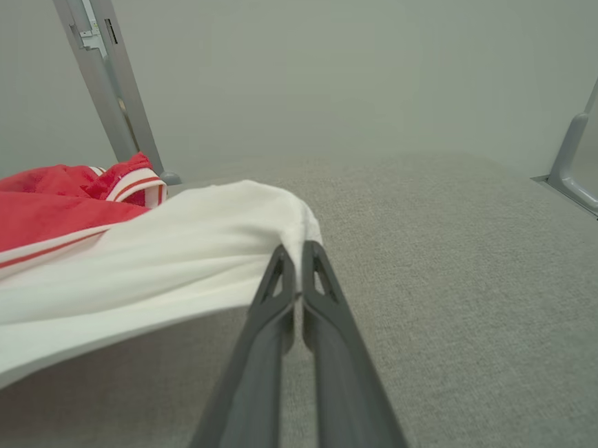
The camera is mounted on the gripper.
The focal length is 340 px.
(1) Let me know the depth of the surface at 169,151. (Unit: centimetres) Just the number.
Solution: 63.4
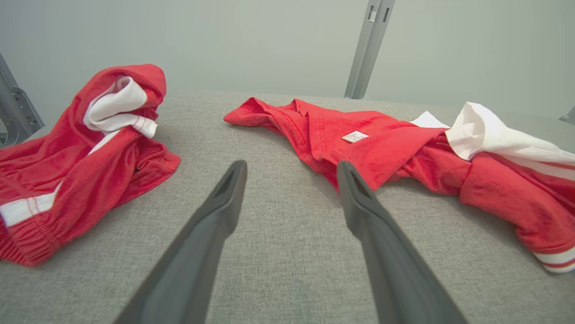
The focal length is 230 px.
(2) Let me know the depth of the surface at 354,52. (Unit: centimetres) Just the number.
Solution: 65.9
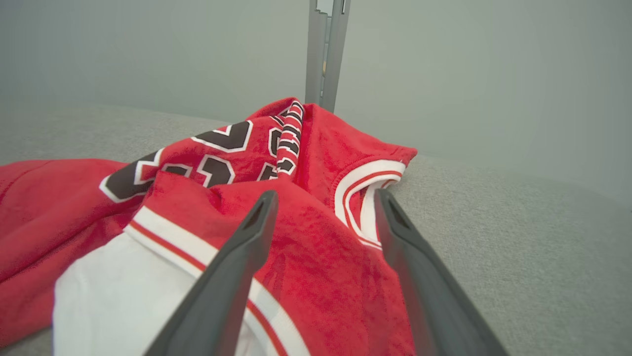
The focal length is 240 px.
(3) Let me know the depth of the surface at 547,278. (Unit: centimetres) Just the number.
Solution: 20.1
